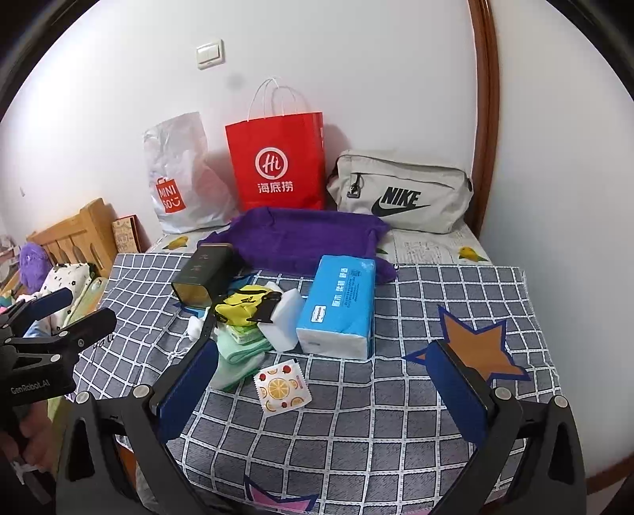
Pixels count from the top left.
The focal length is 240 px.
the surface at (x=187, y=434) observed depth	21.4 centimetres
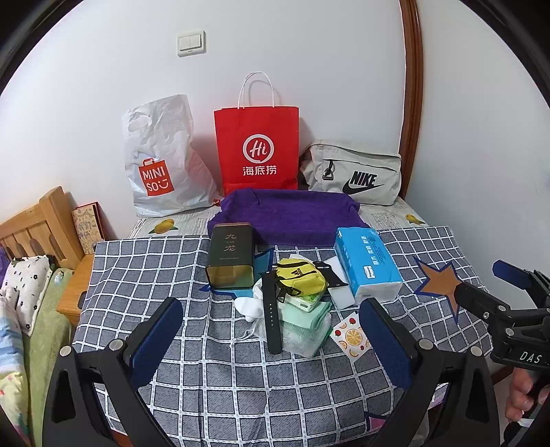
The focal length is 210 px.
the surface at (x=218, y=85) observed depth	51.4 centimetres
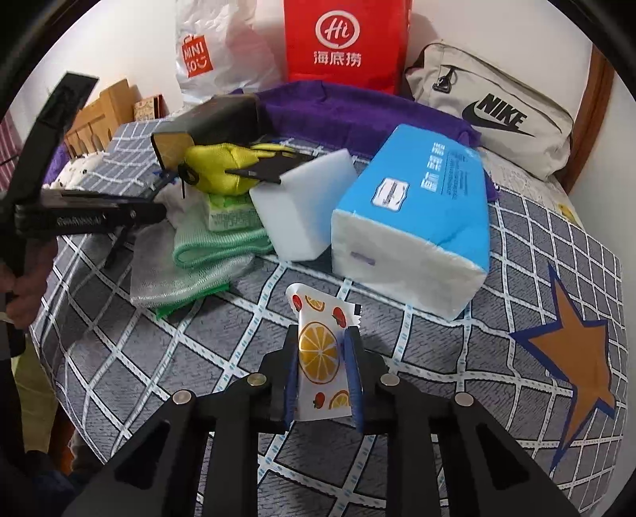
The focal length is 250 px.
the surface at (x=461, y=288) observed depth	11.7 centimetres
